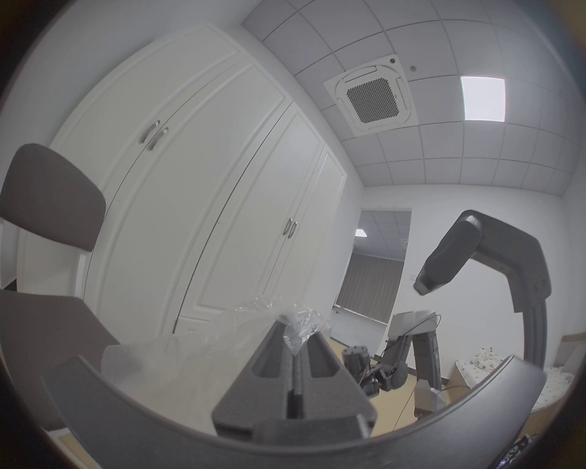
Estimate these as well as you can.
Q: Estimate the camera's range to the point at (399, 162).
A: 2094 millimetres
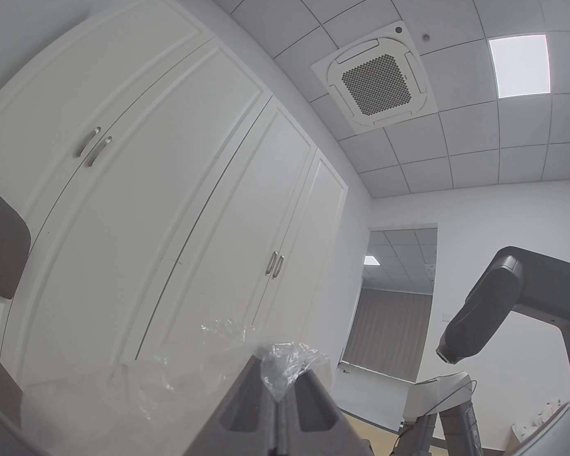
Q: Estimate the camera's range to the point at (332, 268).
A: 2270 millimetres
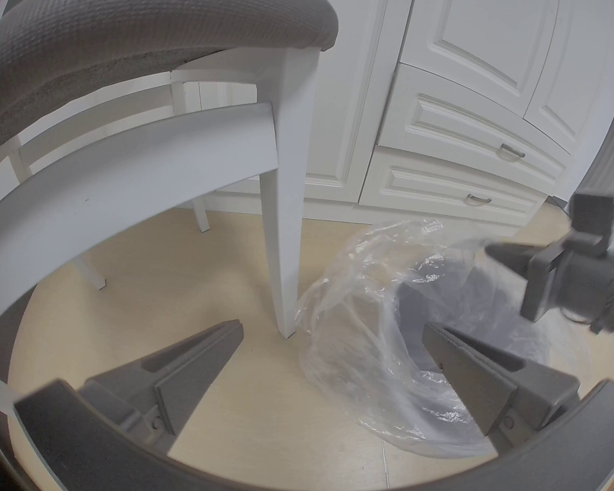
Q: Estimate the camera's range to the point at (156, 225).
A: 539 millimetres
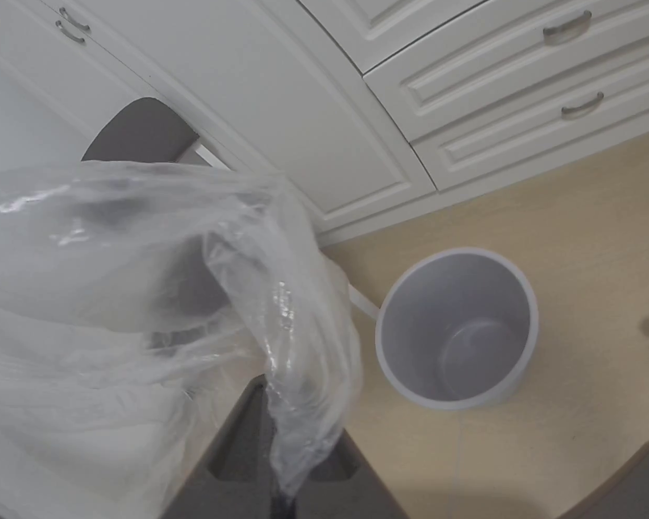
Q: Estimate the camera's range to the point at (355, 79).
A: 479 millimetres
